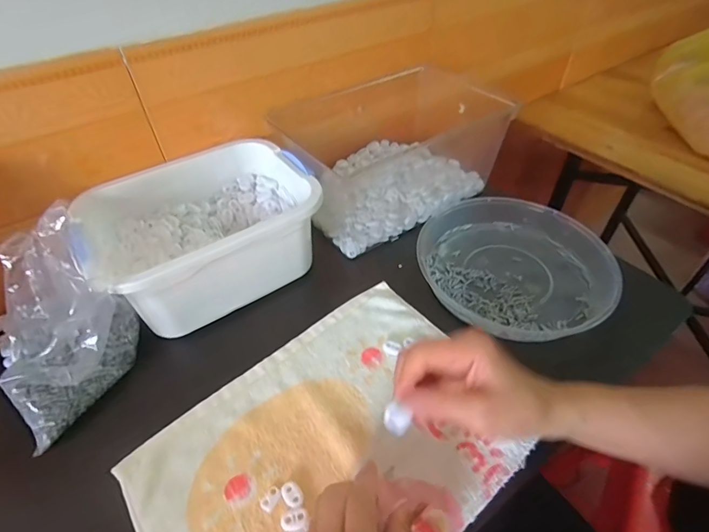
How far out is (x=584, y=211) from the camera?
59.46 inches

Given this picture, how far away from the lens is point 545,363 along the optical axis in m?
0.557

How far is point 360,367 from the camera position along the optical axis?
427 millimetres

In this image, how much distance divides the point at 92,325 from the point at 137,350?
0.245 ft

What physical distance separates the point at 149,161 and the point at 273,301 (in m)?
0.234

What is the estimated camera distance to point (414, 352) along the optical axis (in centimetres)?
29.8

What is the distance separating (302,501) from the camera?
1.097ft

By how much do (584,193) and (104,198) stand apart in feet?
5.014

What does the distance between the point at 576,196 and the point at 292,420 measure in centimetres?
147.9

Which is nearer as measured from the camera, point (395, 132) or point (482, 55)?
point (395, 132)

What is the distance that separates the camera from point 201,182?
540 millimetres

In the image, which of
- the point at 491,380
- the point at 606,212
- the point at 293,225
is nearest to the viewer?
the point at 491,380

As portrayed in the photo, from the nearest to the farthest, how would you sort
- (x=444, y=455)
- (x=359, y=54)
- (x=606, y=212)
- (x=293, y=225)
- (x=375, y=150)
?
(x=444, y=455) → (x=293, y=225) → (x=359, y=54) → (x=375, y=150) → (x=606, y=212)

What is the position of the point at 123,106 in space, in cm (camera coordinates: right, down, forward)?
(-26.2, -18.0, 45.2)

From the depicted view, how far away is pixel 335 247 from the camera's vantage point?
55.4 centimetres

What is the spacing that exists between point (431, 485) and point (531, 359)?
0.947 ft

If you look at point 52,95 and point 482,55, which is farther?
point 482,55

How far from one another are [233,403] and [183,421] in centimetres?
4.9

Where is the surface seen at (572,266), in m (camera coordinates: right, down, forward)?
(0.291, 0.001, 0.534)

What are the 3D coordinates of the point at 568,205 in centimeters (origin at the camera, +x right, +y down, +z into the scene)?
(82.2, -23.4, 152.8)

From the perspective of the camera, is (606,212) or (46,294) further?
(606,212)

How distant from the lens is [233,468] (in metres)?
0.357

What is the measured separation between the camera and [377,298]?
0.490 meters
